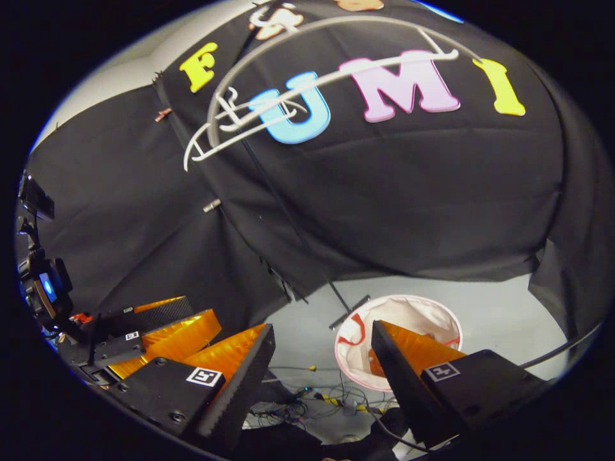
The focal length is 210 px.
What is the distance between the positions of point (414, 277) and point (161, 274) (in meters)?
1.62

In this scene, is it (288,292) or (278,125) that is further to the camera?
(288,292)

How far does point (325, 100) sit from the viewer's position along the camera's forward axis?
58.8cm

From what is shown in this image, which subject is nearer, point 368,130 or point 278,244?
point 368,130

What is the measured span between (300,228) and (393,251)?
21.44 inches

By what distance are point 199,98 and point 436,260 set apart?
155.7 centimetres

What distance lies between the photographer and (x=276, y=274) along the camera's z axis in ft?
4.69

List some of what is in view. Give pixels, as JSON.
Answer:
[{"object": "hamper", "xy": [412, 314]}]

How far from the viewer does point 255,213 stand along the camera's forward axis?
113.2 centimetres

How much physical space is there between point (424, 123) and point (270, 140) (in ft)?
2.03

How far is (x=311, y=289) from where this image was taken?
5.027ft

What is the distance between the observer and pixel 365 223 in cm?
96.1

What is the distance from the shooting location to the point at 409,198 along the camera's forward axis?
2.503ft

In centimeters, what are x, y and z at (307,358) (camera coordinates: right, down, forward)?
(-1.1, 93.9, 108.4)

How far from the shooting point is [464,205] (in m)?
0.66

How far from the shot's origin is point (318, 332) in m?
1.22

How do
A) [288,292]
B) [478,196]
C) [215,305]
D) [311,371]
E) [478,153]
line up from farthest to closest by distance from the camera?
[288,292], [215,305], [311,371], [478,196], [478,153]

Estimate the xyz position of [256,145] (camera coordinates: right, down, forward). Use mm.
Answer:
(-234, -439, 837)
